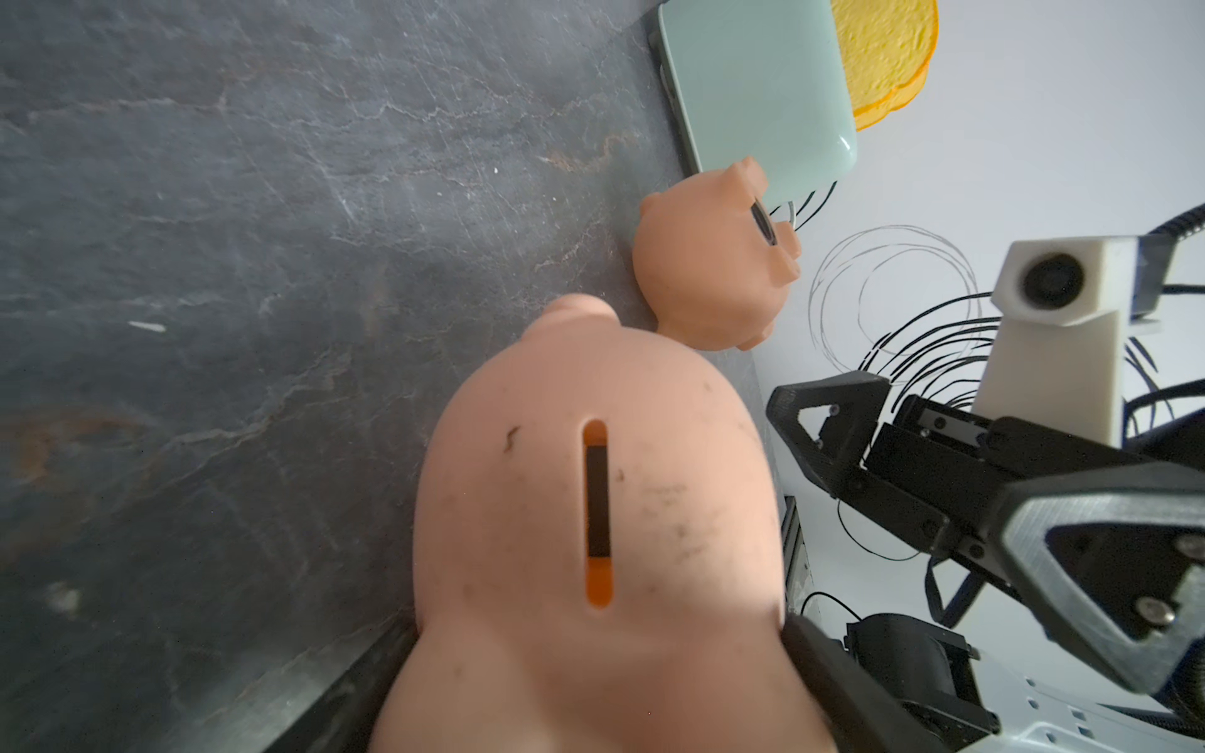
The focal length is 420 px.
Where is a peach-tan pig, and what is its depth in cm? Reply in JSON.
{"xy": [712, 260], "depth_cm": 26.2}
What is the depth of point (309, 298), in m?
0.12
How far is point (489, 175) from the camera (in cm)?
20.3
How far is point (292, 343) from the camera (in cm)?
11.9
